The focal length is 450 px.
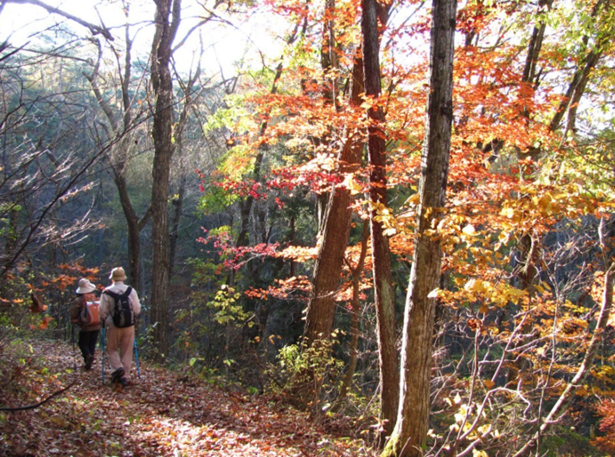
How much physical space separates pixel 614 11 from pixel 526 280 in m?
5.73

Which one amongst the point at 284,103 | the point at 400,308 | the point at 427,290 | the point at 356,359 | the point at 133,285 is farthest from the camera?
the point at 400,308

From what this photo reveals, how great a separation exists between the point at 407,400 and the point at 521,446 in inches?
295

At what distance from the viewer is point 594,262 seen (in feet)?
31.8

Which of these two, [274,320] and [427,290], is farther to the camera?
[274,320]

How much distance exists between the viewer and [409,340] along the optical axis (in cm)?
413

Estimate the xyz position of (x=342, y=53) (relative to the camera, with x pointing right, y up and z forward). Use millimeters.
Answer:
(585, 2890, 7398)

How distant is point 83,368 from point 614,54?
12074 mm

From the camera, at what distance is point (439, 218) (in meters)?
3.89

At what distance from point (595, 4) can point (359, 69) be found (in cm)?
407

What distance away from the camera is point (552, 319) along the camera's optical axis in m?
10.2

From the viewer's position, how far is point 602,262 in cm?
1003

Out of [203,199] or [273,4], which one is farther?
[203,199]

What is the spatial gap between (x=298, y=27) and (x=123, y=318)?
843 cm

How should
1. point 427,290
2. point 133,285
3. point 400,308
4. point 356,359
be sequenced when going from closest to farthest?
point 427,290
point 356,359
point 133,285
point 400,308

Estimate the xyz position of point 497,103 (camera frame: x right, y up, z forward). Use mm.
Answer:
(2924, 1933, 6910)

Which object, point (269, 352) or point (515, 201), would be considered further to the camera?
point (269, 352)

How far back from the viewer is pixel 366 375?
48.8 feet

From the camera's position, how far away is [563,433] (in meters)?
11.6

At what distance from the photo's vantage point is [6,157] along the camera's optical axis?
3863 millimetres

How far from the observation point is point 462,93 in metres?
6.86

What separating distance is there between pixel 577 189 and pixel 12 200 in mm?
5040

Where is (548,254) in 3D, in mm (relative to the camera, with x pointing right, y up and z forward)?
(4882, -526, 9078)
